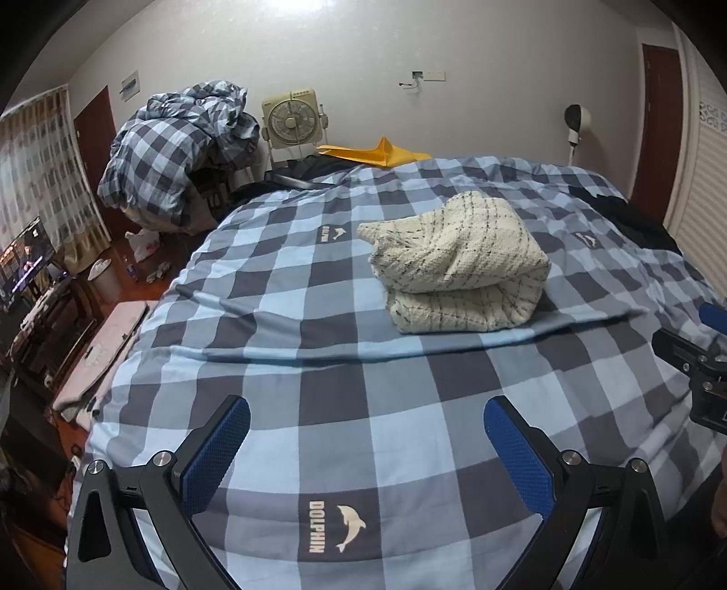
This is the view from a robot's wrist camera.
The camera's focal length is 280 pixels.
Determine whether the yellow sheet seen at <381, 152> is positioned farther from the camera than the blue-and-grey checked bed cover seen at <363, 408>. (yes/no)
Yes.

How much distance separates the camera from the point at <170, 265> (centimeters)? Reply in plain English.
It's about 151.7 centimetres away.

What distance is the point at <356, 381> from the camera at (centimeters)? Reply in plain English.
I'd estimate 30.5 centimetres.

How much further from the camera does the box fan seen at <291, 120> appear to be than the heaped checked duvet seen at <177, 145> (centimeters)? Reply in plain English.
Around 53.1 centimetres, I think.

Roughly how much farther back than the point at <326, 350> is the point at <440, 183> (centimeters)? Reply in plain English.
37.7 centimetres behind.

The point at <336, 438> nearer to the lens than the point at <189, 164>? (yes/no)
Yes.

Judging from the image, how far is the point at <189, 164> from the yellow sheet seen at <381, 152> (centimeters)? Reply in plain English.
86.8 centimetres

